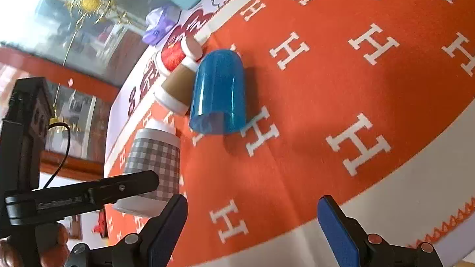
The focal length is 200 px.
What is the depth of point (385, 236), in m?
0.139
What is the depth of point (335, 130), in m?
0.194
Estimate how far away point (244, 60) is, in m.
0.300
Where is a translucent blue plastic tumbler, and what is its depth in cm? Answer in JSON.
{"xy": [218, 110], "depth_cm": 22.7}
